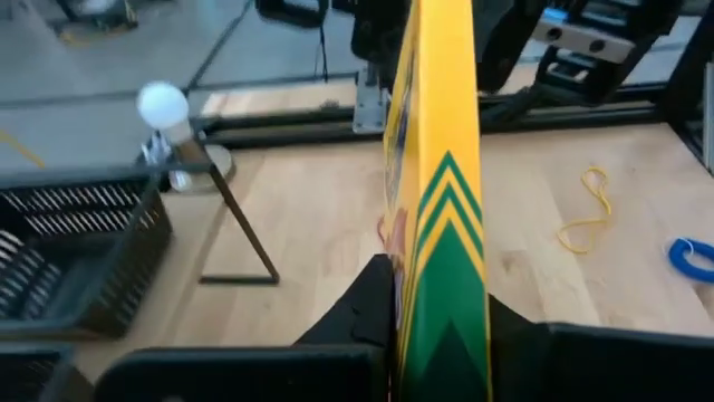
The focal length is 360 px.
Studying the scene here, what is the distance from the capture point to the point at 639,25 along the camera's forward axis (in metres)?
0.160

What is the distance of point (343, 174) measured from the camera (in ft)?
1.691

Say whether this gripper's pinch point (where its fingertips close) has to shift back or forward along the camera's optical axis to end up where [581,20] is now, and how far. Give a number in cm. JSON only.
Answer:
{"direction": "forward", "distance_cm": 5.6}

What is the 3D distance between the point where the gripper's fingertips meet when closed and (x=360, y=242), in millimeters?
324

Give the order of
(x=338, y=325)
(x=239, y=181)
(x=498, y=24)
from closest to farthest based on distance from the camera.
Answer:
(x=338, y=325) < (x=498, y=24) < (x=239, y=181)

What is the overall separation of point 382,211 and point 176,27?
374.7cm

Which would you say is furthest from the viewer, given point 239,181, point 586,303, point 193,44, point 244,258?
point 193,44

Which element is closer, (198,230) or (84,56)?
(198,230)

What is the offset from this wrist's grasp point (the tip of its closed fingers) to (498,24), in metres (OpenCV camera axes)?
(0.047, -0.093, 0.038)

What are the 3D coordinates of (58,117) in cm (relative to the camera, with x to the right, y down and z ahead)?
(-208.9, -60.3, 247.5)

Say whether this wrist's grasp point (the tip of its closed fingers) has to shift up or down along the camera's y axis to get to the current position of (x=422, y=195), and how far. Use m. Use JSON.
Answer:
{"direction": "up", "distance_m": 0.021}

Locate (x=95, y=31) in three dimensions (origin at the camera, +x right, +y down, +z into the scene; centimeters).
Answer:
(-260.1, -170.0, 351.0)

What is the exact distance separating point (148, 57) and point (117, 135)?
43.15 inches

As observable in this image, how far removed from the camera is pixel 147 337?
0.744 ft

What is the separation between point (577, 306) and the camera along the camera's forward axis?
0.348 metres

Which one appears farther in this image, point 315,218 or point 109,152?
point 109,152

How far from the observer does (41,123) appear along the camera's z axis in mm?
2456

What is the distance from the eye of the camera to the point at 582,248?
389mm

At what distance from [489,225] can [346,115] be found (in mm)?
286

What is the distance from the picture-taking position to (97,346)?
0.223 m

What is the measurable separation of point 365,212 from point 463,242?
0.396m

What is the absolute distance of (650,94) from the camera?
51.2 centimetres

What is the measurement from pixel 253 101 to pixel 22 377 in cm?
56.6

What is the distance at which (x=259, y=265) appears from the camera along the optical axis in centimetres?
43.1

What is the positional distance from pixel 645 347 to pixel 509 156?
500mm

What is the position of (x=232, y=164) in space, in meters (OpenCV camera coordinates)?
(-0.193, -0.061, 0.548)

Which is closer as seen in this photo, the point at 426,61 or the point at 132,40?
the point at 426,61
